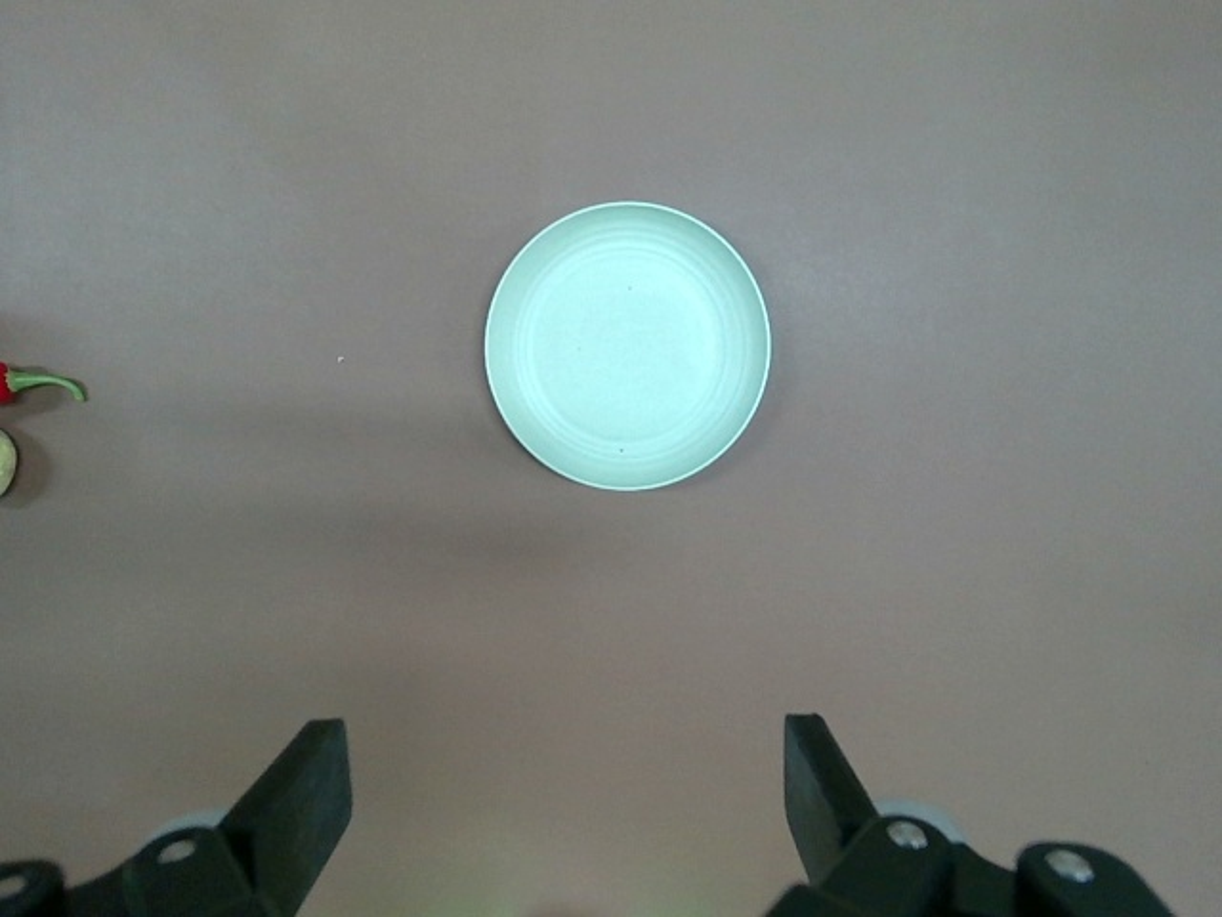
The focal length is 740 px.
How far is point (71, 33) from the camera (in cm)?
57.8
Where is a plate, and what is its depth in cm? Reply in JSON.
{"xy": [625, 339], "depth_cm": 59.8}
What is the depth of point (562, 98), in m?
0.577
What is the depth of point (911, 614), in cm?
63.3
